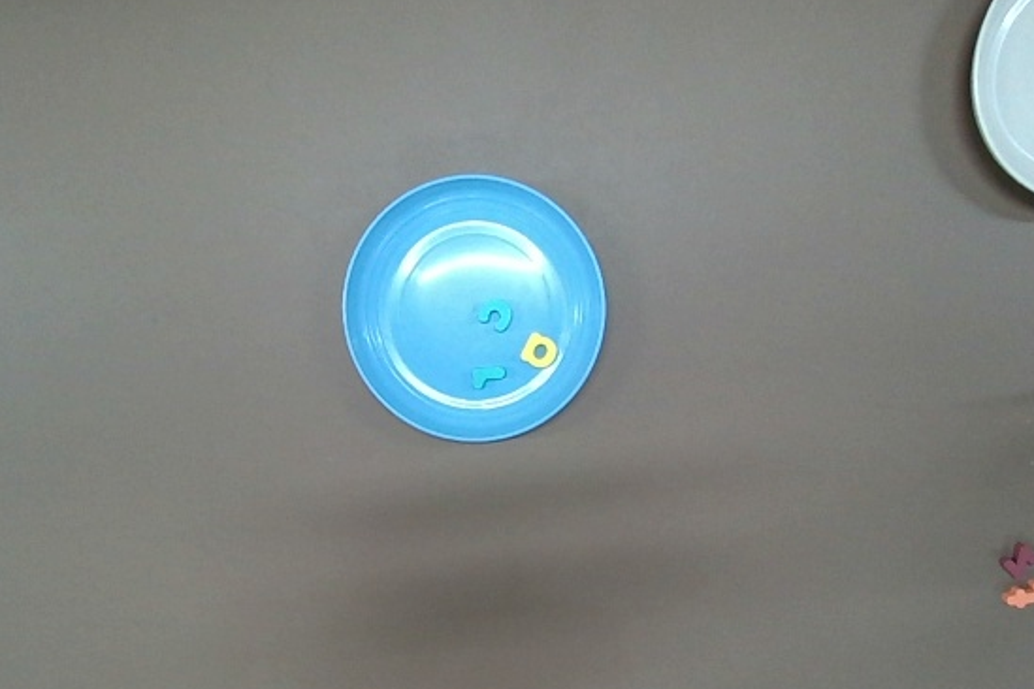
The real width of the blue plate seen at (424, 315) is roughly 19.9 centimeters.
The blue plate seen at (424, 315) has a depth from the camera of 56.6 centimeters.
